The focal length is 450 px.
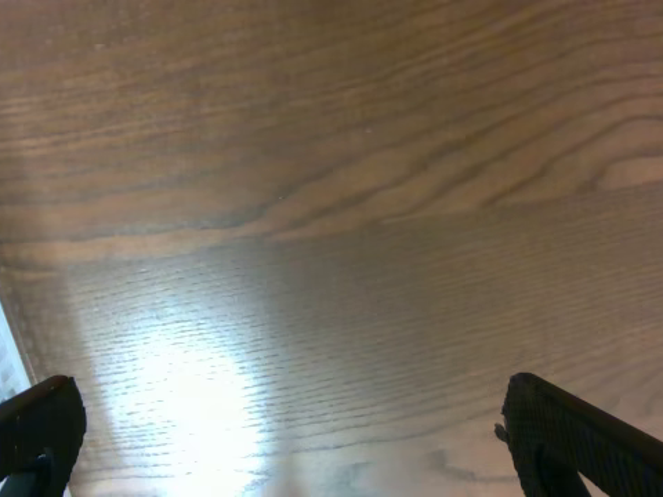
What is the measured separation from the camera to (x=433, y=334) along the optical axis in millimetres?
324

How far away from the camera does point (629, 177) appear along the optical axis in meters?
0.315

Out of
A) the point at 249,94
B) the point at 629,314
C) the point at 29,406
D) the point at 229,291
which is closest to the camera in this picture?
the point at 29,406

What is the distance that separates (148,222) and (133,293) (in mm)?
50

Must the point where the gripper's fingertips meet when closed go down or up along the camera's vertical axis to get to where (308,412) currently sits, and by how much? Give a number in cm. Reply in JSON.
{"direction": "down", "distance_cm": 8.4}

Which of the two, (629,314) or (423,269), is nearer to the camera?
(423,269)

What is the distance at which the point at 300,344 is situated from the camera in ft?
1.025

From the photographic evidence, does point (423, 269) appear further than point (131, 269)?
Yes

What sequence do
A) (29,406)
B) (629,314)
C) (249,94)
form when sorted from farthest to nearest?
1. (629,314)
2. (249,94)
3. (29,406)

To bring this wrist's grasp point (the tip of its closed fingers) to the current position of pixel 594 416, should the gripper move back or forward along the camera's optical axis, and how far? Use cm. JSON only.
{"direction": "back", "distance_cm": 1.8}

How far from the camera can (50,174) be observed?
26.3 cm

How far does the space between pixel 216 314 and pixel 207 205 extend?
2.94 inches

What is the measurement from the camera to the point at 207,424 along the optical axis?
31.8cm

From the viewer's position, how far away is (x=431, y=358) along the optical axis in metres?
0.328

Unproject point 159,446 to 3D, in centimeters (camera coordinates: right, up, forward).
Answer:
(-12.6, -14.6, 31.7)

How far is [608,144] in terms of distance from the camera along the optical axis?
1.008ft

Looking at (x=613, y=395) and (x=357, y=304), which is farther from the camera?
(x=613, y=395)

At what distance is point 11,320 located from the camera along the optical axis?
0.280 m

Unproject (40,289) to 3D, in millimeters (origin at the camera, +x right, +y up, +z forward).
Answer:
(-193, -27, 279)

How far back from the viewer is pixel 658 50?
297mm

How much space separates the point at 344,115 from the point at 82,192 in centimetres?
17.3

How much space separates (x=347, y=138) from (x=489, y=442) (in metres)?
0.251

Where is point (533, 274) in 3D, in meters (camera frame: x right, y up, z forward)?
(0.138, -0.017, 0.323)

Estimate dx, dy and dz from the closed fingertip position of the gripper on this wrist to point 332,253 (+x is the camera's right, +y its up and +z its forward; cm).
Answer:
(1.0, 3.1, 20.6)

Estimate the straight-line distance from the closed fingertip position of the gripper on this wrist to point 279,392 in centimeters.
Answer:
23.7

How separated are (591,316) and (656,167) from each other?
108mm

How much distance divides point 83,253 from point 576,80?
0.333m
